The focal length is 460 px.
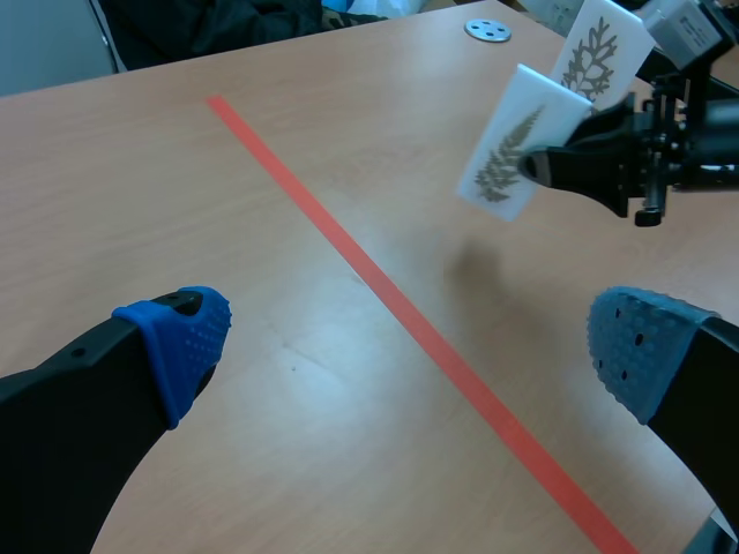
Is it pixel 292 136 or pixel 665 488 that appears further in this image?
pixel 292 136

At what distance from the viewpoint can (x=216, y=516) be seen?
0.26 metres

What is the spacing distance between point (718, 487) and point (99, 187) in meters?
0.47

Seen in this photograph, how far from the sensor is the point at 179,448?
28.3 centimetres

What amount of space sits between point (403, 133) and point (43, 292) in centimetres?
37.3

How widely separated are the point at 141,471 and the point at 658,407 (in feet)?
0.93

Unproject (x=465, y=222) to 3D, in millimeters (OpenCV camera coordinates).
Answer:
(88, -61, 434)

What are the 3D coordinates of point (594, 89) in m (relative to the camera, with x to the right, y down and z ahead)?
(0.239, -0.214, 0.489)

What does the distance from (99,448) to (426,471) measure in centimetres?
24.7

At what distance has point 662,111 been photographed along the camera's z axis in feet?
0.87

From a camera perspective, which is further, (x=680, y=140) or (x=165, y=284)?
(x=165, y=284)

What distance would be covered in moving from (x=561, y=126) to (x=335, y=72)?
1.162 ft

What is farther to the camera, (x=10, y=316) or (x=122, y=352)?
(x=10, y=316)

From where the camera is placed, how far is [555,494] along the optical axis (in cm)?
29.1

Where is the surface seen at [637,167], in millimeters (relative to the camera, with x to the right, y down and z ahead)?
(162, -73, 276)

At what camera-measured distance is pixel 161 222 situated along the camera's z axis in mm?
391

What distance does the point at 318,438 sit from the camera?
0.973ft

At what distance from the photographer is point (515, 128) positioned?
321 millimetres

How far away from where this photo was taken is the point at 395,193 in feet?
1.47

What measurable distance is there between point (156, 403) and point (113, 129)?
0.46 meters

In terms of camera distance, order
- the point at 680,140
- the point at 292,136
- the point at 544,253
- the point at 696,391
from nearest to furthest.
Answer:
the point at 696,391 → the point at 680,140 → the point at 544,253 → the point at 292,136

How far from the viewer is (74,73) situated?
0.90m

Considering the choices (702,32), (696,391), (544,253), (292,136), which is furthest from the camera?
(292,136)
